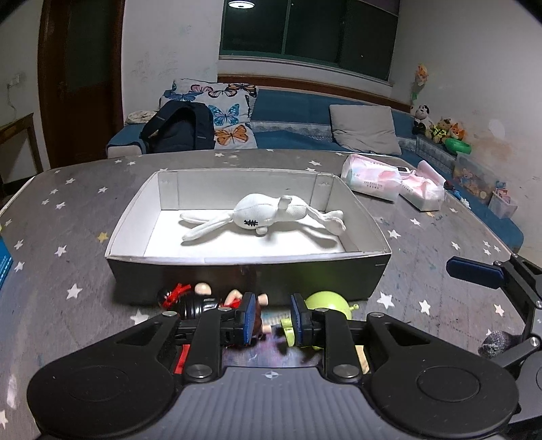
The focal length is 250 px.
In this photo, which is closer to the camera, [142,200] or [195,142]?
[142,200]

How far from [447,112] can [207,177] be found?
2.518 metres

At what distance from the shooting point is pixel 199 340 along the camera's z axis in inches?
3.01

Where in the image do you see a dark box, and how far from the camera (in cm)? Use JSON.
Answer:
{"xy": [366, 274], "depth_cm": 24.9}

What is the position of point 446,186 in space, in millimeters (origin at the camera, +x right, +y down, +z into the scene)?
(1267, -373, 1489)

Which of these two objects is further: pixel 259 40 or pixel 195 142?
pixel 259 40

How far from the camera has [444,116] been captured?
70.92 inches

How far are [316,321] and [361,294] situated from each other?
0.187m

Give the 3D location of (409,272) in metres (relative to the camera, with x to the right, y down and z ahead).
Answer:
(0.197, 0.050, 0.324)

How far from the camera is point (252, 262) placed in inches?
8.32

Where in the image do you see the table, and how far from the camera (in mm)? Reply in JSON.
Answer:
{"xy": [68, 220], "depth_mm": 334}

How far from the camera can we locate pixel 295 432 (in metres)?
0.040

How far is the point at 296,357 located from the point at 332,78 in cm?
275.2

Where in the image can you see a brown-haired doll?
(259,315)

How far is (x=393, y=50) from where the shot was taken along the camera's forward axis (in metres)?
2.183

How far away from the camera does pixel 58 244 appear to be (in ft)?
0.941

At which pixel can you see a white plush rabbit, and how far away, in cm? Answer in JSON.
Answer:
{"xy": [261, 217], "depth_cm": 32.8}

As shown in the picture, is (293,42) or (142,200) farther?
(293,42)

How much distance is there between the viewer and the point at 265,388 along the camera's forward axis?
55 mm

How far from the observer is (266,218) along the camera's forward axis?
1.086 feet

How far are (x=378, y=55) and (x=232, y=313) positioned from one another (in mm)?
3335
